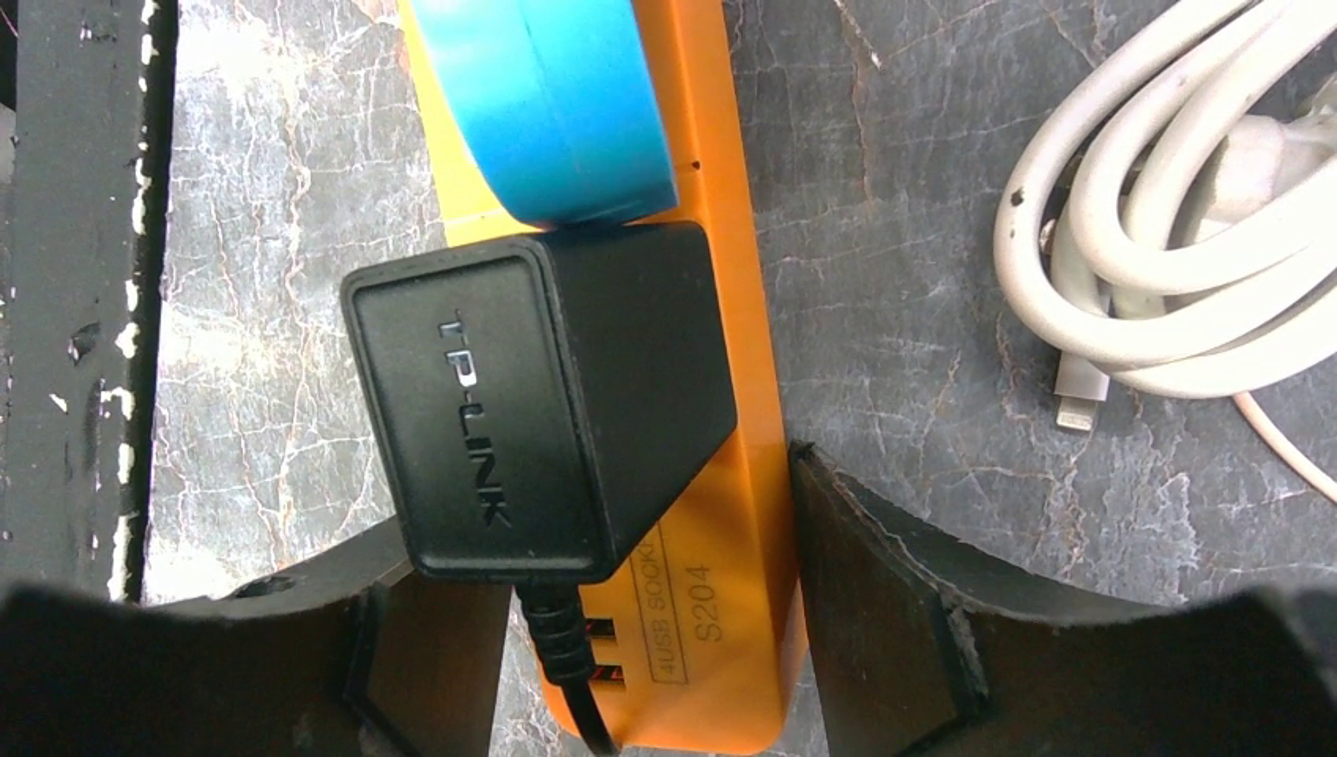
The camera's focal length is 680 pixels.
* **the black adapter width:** 1.4 inches
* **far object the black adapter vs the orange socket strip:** The orange socket strip
